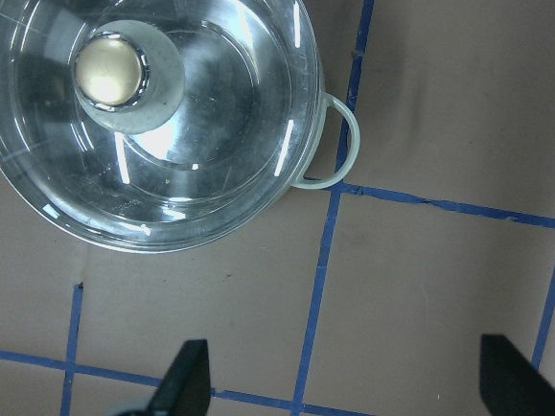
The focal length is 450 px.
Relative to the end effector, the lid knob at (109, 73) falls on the left.
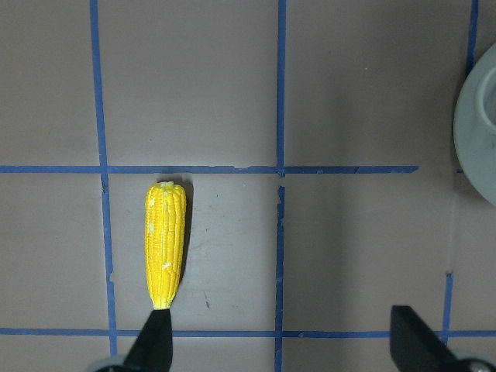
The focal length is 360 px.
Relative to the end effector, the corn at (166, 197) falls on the left.
